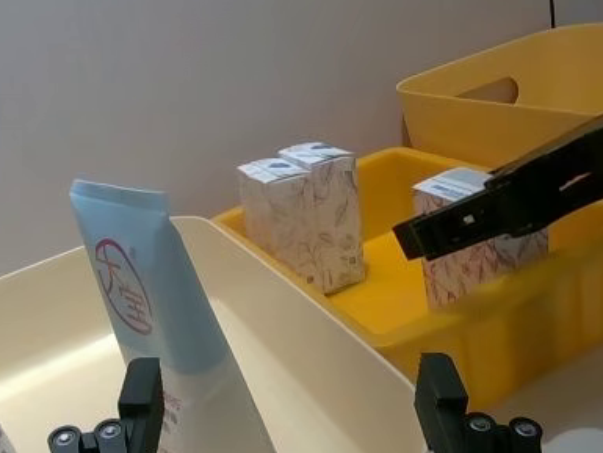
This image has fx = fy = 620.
Input: Please tell me the depth of point (x=428, y=340) as seen from the camera. Report lengths in mm.
Output: 274 millimetres
Input: From the camera, how far is point (x=0, y=442)? Report lengths in mm.
Output: 238 millimetres
Input: Along the viewing direction, how far away is point (x=127, y=148)? Report lengths in mm.
Output: 460 millimetres
Input: From where the camera sits, does point (x=152, y=265) lie nearer than point (x=412, y=275)? (Y/N)
Output: Y
Input: Distance of point (x=270, y=47) from the lens? Report lengths in mm.
Output: 487 millimetres
Input: How much distance lies between point (x=127, y=148) and point (x=251, y=101), point to point? Report lengths in mm.
Output: 104 millimetres
